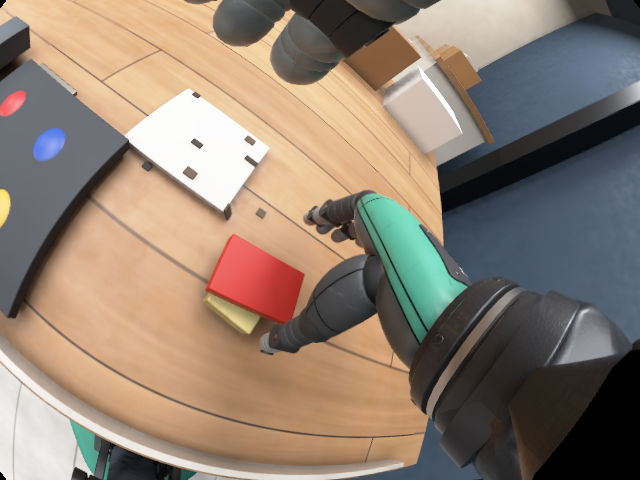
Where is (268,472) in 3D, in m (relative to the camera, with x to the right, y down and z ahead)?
(-0.055, 0.249, 0.164)

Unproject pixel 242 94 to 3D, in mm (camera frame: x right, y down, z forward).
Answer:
(-131, -245, 335)

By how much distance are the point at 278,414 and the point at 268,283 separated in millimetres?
161

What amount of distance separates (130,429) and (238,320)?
0.167m

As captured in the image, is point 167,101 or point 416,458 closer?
point 167,101

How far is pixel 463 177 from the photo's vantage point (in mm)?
1360

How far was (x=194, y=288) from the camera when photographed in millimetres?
217

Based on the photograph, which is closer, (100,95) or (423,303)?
(423,303)

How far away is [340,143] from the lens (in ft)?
1.519

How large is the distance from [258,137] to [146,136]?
6.61 inches

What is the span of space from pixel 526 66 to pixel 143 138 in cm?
345.8

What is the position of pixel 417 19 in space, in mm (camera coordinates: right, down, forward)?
(1300, -2940, 2006)

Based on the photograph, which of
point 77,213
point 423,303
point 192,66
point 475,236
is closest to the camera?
point 423,303

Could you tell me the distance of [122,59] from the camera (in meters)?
0.199

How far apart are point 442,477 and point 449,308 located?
4.384 feet

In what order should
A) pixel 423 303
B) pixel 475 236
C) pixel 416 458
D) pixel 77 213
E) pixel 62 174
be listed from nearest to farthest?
pixel 423 303 < pixel 62 174 < pixel 77 213 < pixel 416 458 < pixel 475 236

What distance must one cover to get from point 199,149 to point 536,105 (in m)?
2.537

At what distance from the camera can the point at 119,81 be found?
0.196 metres

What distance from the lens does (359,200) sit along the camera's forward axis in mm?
136

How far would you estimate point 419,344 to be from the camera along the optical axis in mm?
69

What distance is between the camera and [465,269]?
1.272 metres

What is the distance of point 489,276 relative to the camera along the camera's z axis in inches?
43.66
